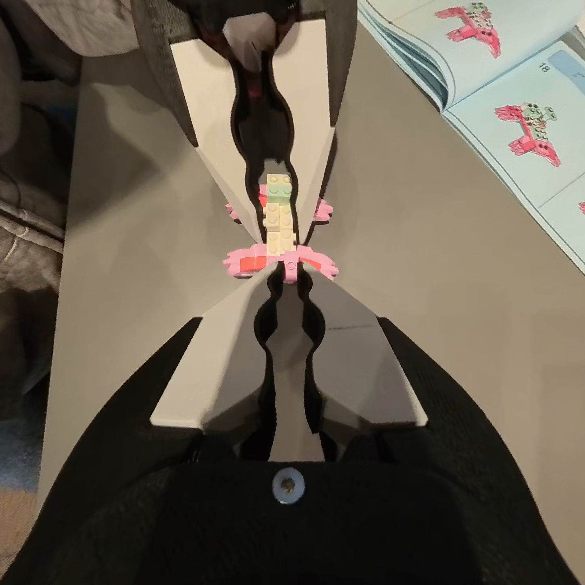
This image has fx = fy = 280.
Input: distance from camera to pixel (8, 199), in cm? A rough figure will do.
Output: roughly 16cm
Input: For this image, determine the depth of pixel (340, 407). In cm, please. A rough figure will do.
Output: roughly 7cm
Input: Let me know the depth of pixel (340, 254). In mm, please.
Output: roughly 198mm
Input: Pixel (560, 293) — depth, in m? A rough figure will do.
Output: roughly 0.20m
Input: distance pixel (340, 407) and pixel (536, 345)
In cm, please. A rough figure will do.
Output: roughly 20cm
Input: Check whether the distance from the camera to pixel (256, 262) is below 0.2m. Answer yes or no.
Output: yes
